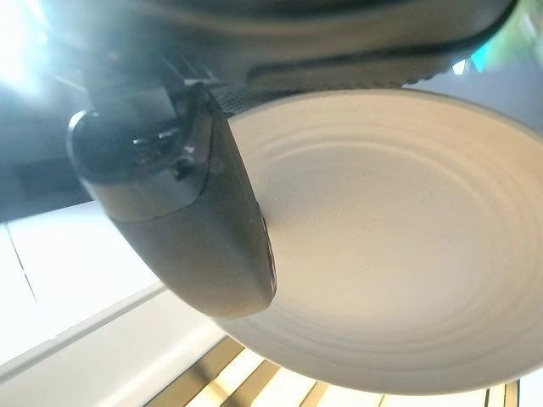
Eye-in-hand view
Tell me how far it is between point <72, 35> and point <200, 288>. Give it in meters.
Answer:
0.054 m
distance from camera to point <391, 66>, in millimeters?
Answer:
69 mm
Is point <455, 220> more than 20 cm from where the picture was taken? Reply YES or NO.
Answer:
NO
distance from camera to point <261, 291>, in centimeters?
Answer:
8.2 cm
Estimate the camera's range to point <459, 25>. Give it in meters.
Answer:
0.055 m
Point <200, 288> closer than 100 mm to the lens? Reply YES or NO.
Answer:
YES
